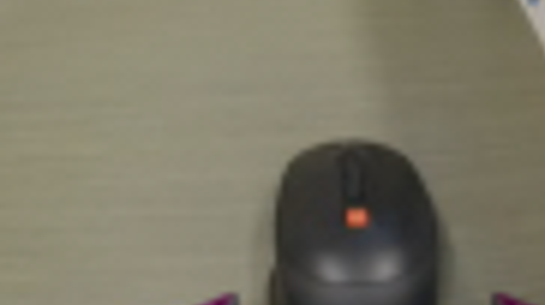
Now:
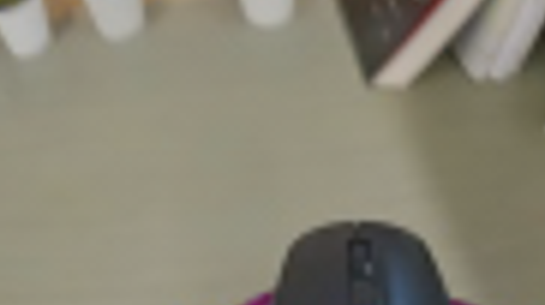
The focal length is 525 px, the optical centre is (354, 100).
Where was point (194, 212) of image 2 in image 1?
[113, 38]
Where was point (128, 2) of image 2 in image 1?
out of view
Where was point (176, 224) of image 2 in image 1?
[93, 48]
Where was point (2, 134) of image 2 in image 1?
out of view
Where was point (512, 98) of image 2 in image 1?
out of view
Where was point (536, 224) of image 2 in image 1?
[483, 75]
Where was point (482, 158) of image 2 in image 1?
[431, 8]
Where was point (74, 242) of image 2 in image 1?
out of view
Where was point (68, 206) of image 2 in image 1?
[4, 36]
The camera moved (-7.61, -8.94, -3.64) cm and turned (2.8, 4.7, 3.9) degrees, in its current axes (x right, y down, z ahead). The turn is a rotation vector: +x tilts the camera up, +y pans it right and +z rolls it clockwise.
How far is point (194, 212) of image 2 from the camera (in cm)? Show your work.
Match in image 1: (113, 38)
Lens distortion: too large to triangulate
Estimated depth ≈ 34.0 cm
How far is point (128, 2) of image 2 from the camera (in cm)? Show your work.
Match in image 1: out of view, so can't triangulate
Estimated depth ≈ 44.9 cm
